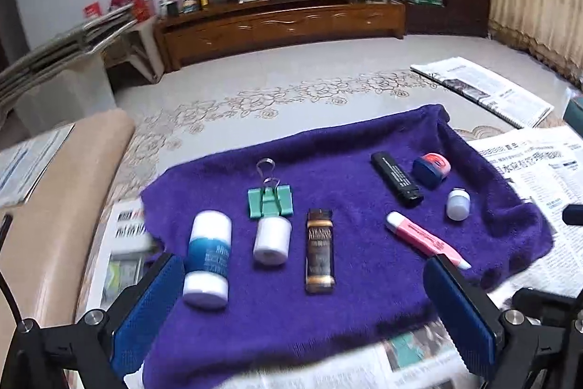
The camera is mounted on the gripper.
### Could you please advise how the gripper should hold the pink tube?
Gently, without squeezing it hard

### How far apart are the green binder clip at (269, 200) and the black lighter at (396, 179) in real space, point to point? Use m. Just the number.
0.129

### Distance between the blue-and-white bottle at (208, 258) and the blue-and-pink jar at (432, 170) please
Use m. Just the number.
0.226

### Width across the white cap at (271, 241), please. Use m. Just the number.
0.028

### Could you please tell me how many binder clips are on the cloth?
There is one binder clip on the cloth.

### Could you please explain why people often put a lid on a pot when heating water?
A lid keeps the heat in, so the water boils faster.

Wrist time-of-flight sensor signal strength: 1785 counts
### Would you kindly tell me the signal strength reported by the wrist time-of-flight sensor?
1785 counts

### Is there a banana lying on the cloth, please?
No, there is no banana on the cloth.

